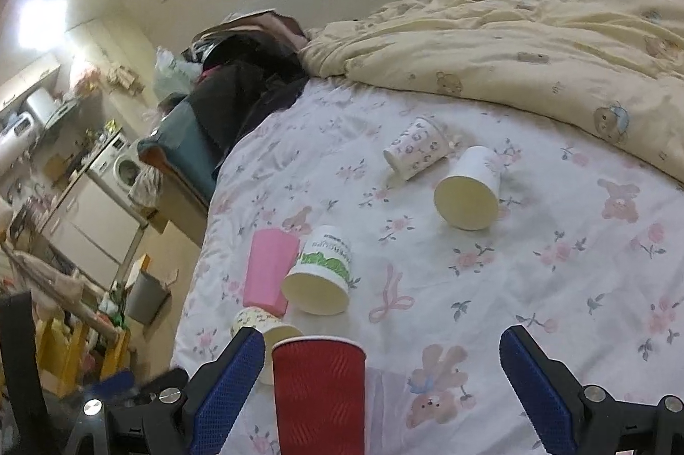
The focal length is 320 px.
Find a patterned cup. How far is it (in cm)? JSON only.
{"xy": [418, 149], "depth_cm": 39.8}
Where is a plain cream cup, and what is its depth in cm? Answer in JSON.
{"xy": [469, 197], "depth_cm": 31.0}
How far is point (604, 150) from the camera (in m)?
0.302
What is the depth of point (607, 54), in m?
0.338
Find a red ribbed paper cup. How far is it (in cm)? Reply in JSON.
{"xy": [321, 417], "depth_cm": 20.3}
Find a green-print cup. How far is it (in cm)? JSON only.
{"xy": [323, 279], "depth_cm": 29.8}
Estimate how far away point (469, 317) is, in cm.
27.6
